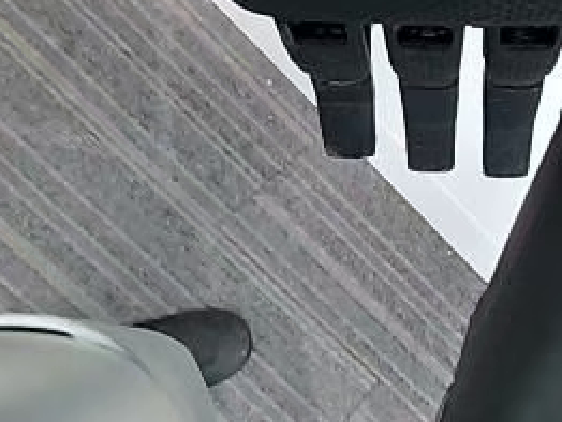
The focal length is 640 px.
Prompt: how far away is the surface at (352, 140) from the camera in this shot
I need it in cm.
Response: Roughly 16.0 cm from the viewpoint.

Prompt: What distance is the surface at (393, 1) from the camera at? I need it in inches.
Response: 3.0 in.

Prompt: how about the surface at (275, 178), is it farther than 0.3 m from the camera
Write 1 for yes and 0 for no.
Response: 1

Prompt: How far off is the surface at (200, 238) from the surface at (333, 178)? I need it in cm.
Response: Roughly 13.5 cm.

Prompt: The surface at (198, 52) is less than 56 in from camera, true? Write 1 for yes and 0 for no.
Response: 1

